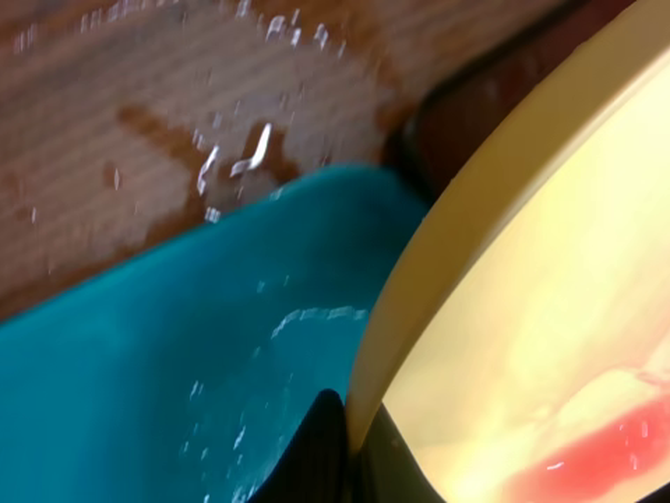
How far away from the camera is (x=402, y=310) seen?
75 millimetres

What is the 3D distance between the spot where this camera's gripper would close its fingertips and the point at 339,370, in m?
0.147

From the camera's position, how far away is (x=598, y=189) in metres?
0.097

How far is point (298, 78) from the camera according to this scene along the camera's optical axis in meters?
0.224

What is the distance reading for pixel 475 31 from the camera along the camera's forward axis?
239mm

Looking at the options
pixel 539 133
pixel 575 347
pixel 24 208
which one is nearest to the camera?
pixel 539 133

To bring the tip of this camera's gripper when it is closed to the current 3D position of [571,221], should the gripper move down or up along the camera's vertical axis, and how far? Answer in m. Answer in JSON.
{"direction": "up", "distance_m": 0.041}

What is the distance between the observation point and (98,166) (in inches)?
8.27

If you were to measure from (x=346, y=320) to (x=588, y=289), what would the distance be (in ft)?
0.457

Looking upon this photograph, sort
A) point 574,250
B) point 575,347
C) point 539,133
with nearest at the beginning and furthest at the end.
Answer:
point 539,133 → point 574,250 → point 575,347

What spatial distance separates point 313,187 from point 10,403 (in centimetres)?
17.2

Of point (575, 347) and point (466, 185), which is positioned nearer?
point (466, 185)

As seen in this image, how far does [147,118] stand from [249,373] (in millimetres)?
132

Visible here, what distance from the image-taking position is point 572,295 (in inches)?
4.43

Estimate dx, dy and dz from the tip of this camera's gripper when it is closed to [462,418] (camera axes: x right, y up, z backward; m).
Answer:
(0.032, -0.010, -0.024)

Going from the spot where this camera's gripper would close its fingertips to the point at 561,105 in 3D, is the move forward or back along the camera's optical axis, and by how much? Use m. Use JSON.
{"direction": "back", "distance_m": 0.027}

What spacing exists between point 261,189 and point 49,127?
0.097m

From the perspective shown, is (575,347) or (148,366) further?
(148,366)

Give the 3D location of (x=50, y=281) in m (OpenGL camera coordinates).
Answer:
(-0.130, -0.014, -0.211)

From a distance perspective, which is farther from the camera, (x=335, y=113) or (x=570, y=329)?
(x=335, y=113)

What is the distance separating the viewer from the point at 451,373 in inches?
4.27

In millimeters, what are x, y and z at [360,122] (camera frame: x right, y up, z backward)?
(13, 66, -232)

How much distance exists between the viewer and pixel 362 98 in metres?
0.231

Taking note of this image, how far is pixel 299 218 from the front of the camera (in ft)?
0.747

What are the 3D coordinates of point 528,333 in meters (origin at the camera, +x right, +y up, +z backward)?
(0.049, -0.021, -0.113)

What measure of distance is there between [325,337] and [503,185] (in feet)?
0.589

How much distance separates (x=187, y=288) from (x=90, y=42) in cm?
11.9
